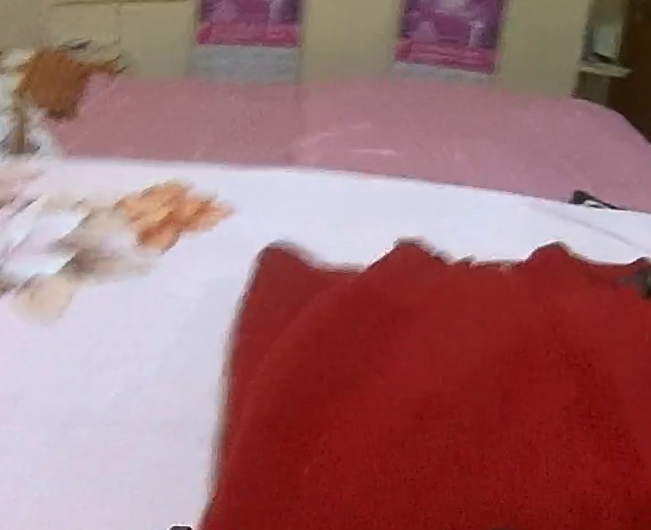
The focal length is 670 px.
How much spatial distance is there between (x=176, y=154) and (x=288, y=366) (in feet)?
4.011

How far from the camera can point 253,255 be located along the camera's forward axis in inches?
14.17

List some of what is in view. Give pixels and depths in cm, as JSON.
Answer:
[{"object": "red garment", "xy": [614, 433], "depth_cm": 21.3}]

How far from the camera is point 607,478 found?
19.7 centimetres

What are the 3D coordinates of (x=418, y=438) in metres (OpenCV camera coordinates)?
(0.030, 0.054, 0.208)

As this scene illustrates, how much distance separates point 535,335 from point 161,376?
14.9 cm

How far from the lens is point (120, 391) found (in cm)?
25.2

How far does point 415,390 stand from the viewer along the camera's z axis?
0.225 m

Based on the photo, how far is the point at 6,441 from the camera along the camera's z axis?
22.0 centimetres

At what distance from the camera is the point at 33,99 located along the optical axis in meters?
1.568

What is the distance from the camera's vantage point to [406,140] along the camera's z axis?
1.351 meters

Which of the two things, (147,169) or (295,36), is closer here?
(147,169)

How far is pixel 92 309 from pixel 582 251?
0.291 metres

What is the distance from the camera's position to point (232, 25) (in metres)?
2.401

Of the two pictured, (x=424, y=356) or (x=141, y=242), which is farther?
(x=141, y=242)

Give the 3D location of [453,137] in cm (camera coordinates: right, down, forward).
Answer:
(26.7, -27.3, 140.1)

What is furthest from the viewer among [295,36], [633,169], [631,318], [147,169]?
[295,36]

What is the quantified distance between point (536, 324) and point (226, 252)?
0.172 metres
